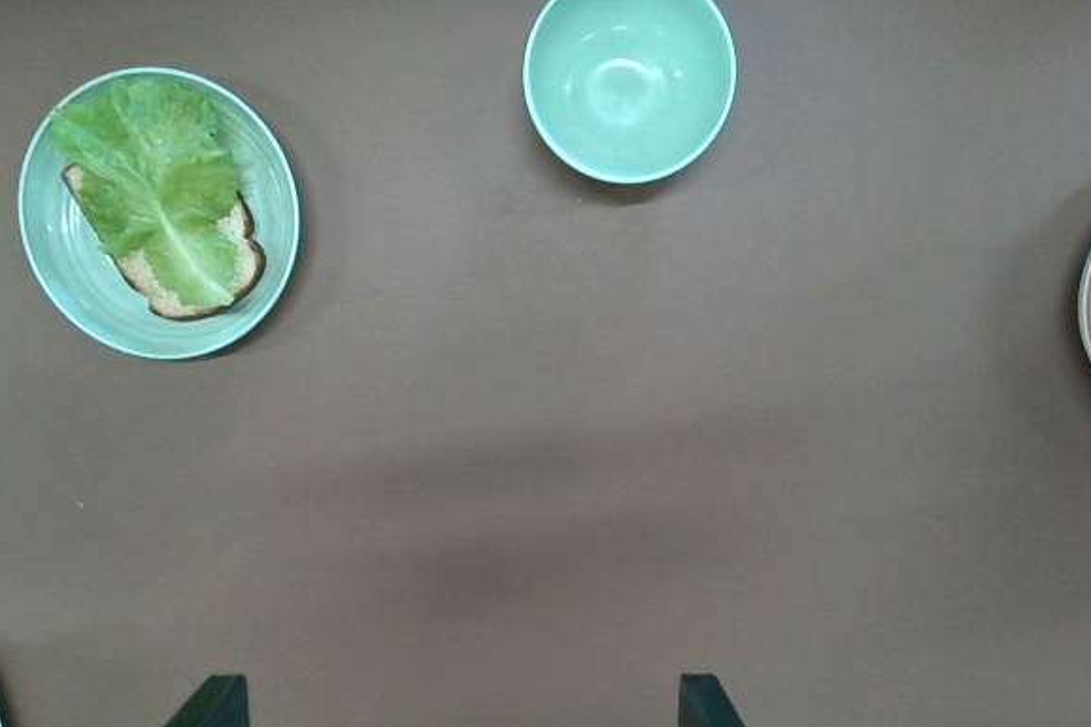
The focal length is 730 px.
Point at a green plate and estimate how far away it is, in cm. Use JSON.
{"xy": [80, 278], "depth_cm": 52.7}
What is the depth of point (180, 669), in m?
0.584
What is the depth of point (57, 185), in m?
0.517
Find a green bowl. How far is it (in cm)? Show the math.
Pixel: (629, 61)
Opposite edges: (523, 71), (735, 71)
Apparent size = 735 - 523 = 212 px
Actual size ≈ 13.6 cm
Distance = focal length · actual size / apparent size = 730 · 13.6 / 212 = 46.8 cm
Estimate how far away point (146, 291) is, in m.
0.522
